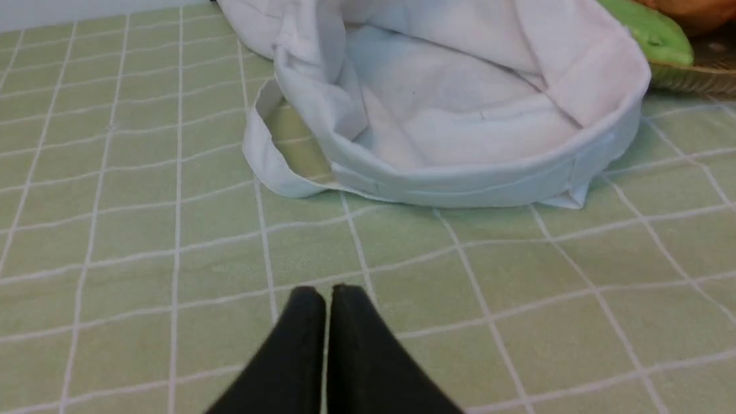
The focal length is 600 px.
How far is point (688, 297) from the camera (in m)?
0.264
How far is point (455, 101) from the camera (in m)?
0.389
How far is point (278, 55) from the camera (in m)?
0.323
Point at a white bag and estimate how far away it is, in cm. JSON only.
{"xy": [461, 81], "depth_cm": 40.4}
